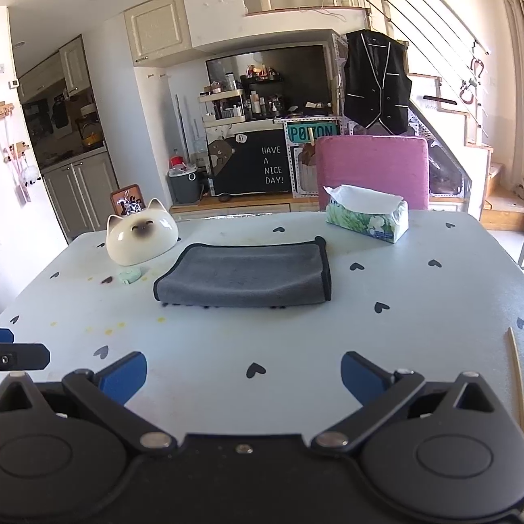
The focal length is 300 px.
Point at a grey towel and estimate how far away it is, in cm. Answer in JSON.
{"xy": [287, 273], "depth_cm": 50.5}
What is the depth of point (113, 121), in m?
1.943
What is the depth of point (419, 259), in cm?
49.2
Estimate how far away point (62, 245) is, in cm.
133.0
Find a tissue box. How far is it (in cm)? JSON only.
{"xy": [366, 211], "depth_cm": 54.2}
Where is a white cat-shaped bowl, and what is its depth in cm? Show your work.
Location: (140, 237)
Endpoints: (132, 214), (150, 259)
Span in pixels = √((150 - 132)² + (259 - 214)²) = 48 px
True span ≈ 10.8 cm
Distance = focal length × true span / span in pixels = 300 × 10.8 / 48 = 67.5 cm
